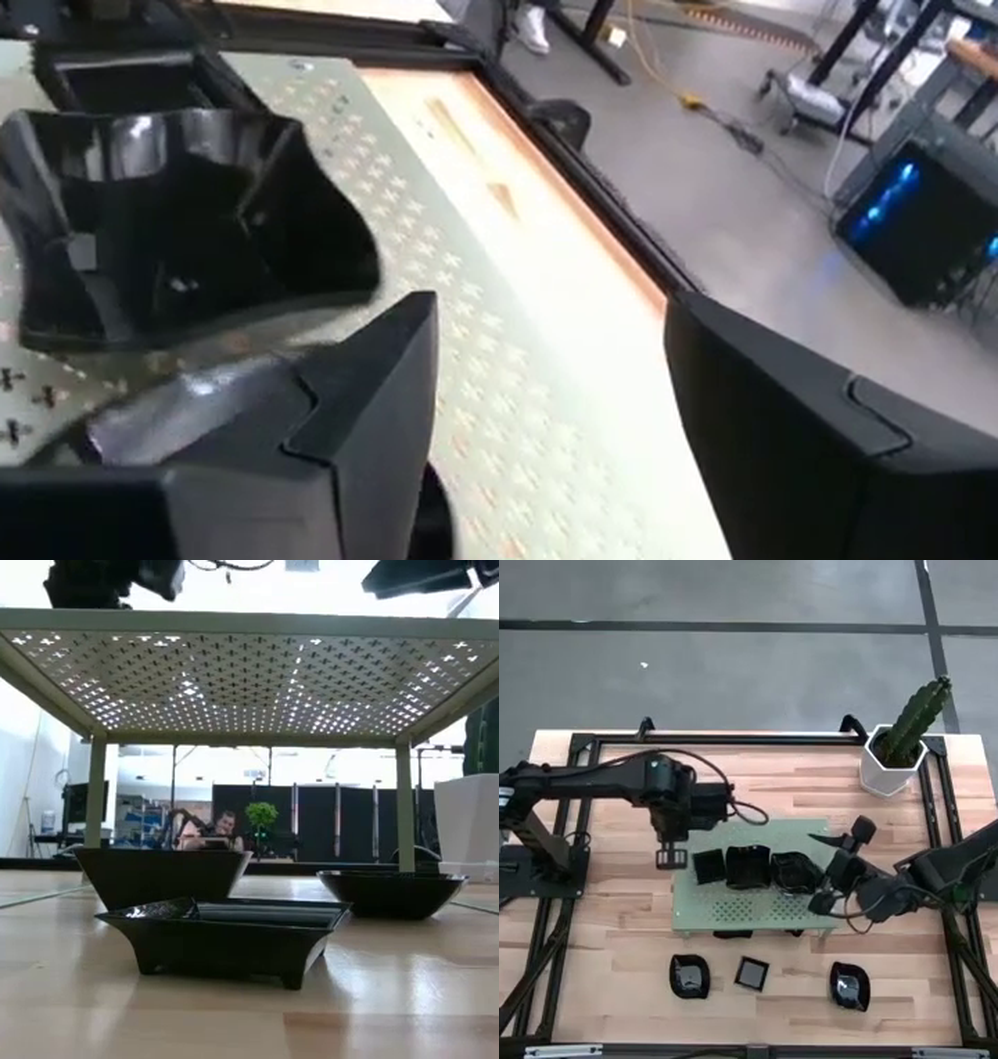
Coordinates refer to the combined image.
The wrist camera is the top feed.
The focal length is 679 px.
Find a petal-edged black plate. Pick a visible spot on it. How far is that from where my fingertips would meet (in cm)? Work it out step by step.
Where the fingertips would meet: at (563, 315), depth ≈ 10.9 cm
Petal-edged black plate: at (161, 221), depth ≈ 22.1 cm
Forward = object depth − fingertip depth = 22.1 − 10.9 = 11.2 cm
Right of the fingertips ≈ -12.1 cm
Down from the fingertips ≈ -1.1 cm
Straight-line distance = √(forward² + right² + down²) = √(11.2² + (-12.1)² + (-1.1)²) = 16.5 cm
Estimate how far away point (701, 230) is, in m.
2.500
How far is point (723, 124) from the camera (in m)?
3.388
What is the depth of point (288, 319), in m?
0.189
